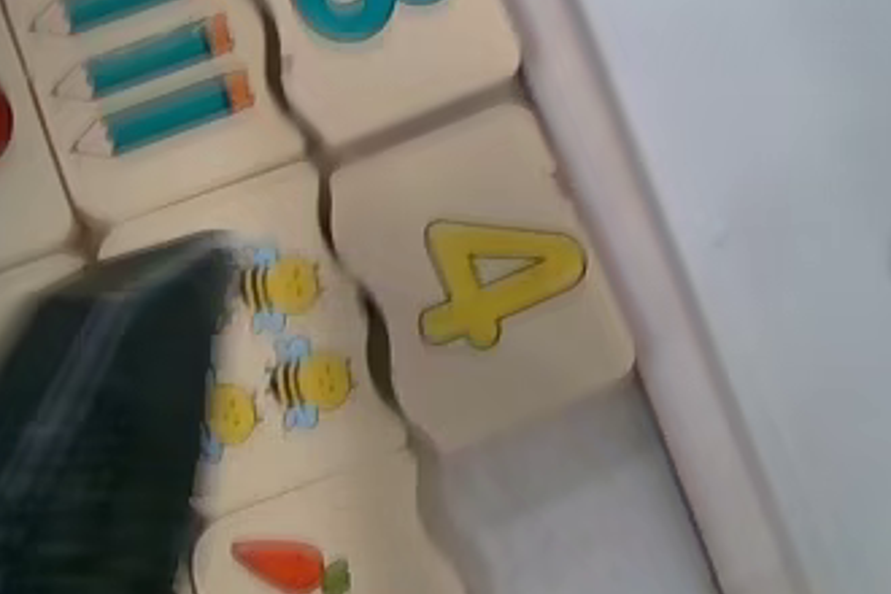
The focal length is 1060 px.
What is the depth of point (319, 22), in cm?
12.9
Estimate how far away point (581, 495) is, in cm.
12.6
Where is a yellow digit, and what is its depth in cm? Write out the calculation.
Pixel: (552, 260)
Edges: (497, 342), (508, 227)
Size in pixels = √((508 - 497)² + (342 - 227)²) = 116 px
Physical size ≈ 1.4 cm
Depth = focal length · physical size / size in pixels = 1060 · 1.4 / 116 = 12.8 cm
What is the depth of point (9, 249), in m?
0.124
